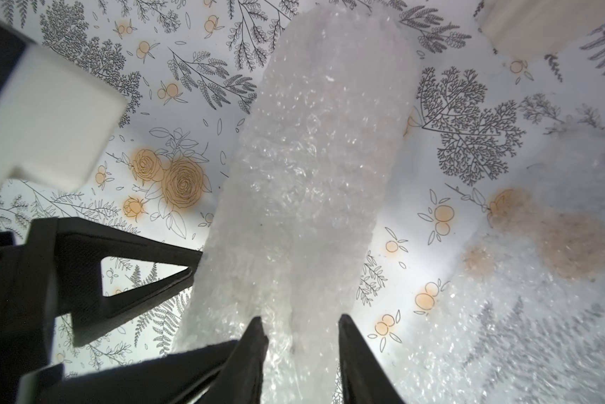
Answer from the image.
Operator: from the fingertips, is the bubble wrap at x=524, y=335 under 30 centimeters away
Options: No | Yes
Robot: Yes
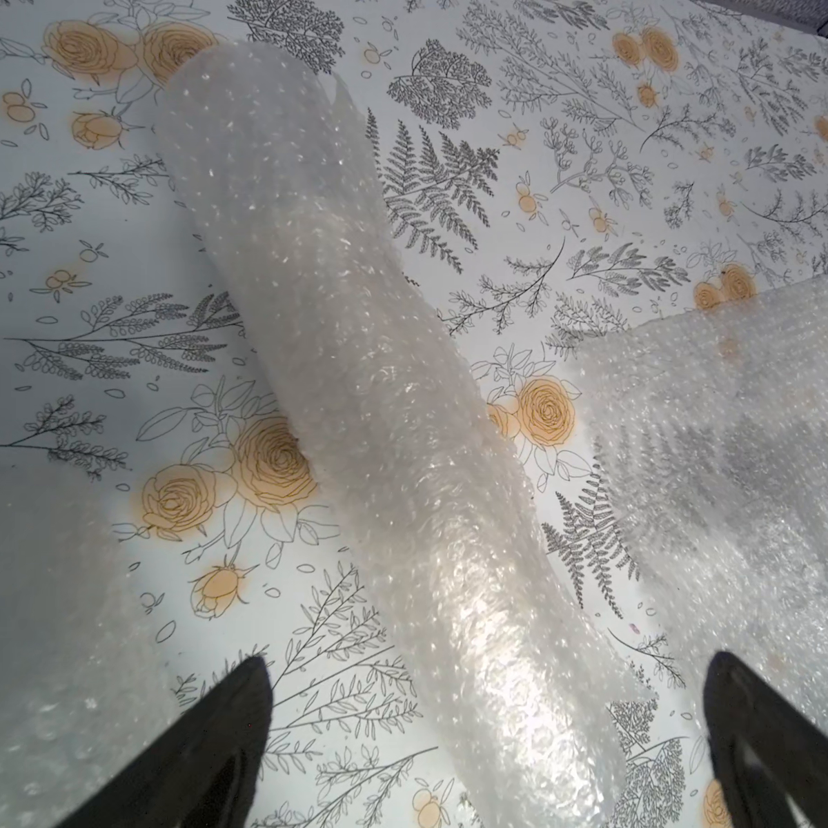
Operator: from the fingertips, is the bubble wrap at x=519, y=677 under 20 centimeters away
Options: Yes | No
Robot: Yes
